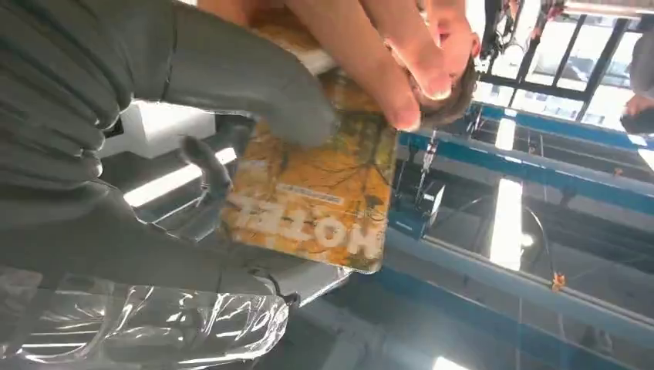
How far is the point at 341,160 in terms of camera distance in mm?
118

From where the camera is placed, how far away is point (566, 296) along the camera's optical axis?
1948mm

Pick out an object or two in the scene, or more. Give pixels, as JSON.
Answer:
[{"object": "yellow card", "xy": [312, 193]}]

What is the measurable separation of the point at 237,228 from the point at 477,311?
2.31 metres

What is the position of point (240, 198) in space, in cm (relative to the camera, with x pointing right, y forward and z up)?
(-3.0, 11.4, -0.4)

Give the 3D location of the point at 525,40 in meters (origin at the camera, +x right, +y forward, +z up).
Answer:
(0.946, 1.579, 0.703)

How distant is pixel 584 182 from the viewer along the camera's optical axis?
3093mm

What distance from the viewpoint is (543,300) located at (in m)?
2.05

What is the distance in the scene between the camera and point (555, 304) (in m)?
2.00

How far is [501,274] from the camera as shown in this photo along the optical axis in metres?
2.14

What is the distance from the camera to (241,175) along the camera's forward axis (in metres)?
0.12

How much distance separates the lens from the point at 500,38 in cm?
160.7
